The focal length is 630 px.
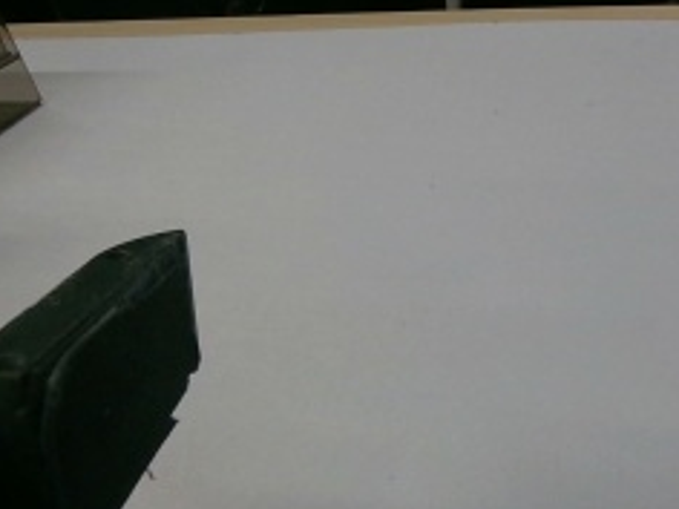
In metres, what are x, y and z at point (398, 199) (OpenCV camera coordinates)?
(0.027, -0.025, 0.282)

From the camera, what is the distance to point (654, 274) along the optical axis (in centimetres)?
21.7

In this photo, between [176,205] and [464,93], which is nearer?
[176,205]

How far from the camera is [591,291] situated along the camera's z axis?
8.57 inches

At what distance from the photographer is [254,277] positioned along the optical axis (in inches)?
10.10

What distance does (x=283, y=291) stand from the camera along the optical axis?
247mm

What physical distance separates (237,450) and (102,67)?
371mm

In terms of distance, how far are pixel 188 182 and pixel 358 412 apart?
0.174m

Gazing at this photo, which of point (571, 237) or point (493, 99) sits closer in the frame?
point (571, 237)

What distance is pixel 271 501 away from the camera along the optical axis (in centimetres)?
18.0

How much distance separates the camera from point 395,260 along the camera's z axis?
0.819ft

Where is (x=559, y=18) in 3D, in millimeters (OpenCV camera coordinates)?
(167, -180, 451)

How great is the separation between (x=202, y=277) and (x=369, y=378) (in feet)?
0.299

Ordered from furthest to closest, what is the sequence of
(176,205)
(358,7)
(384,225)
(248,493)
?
(358,7)
(176,205)
(384,225)
(248,493)

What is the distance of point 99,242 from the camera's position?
29.5 cm

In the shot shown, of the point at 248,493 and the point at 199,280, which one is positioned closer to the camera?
the point at 248,493

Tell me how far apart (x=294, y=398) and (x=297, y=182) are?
0.426ft

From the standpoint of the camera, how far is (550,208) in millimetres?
258

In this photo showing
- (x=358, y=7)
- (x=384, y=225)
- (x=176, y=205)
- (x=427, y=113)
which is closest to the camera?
(x=384, y=225)

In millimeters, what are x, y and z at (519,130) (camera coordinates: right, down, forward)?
(92, -64, 311)

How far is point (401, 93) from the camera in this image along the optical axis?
0.365 metres

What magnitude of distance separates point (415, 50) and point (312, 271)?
22.4 centimetres

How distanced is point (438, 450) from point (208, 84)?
311mm
